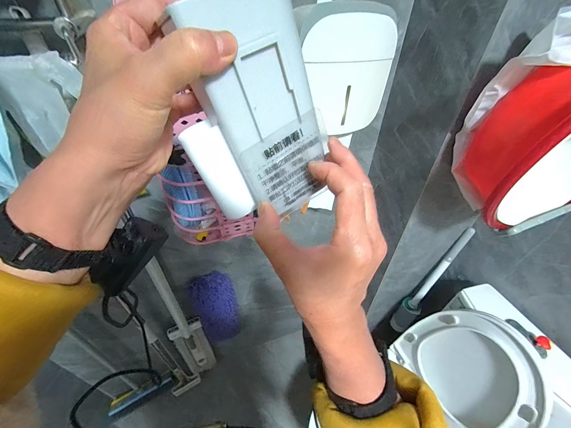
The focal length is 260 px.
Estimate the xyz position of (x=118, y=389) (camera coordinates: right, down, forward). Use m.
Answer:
(-0.712, 0.750, 1.091)

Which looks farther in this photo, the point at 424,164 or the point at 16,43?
the point at 424,164

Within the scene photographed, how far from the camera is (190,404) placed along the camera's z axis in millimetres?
1219

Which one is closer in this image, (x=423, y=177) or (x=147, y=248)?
(x=147, y=248)

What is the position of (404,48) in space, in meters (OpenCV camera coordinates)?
(0.282, -0.393, 0.610)

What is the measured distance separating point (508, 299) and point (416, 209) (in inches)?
17.79

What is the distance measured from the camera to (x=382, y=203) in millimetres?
805

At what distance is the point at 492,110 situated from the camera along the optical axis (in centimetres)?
45.9

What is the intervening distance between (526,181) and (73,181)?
2.709 feet

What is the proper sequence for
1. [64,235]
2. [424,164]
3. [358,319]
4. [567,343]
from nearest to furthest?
[64,235] < [358,319] < [424,164] < [567,343]

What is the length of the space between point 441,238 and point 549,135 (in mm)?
564

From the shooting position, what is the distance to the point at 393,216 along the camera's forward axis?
0.771 meters

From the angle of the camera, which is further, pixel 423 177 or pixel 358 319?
pixel 423 177

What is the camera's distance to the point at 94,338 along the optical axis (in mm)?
854

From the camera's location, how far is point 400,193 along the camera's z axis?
28.37 inches

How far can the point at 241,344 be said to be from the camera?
1.350 meters

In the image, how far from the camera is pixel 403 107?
2.139 feet

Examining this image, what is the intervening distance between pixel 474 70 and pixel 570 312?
684mm

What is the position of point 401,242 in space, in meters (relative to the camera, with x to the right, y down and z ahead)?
(0.352, 0.088, 0.776)

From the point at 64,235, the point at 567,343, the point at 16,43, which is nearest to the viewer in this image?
the point at 64,235

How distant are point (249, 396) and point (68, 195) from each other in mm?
1438

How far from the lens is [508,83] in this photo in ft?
1.418

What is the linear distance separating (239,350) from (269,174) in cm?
139.0
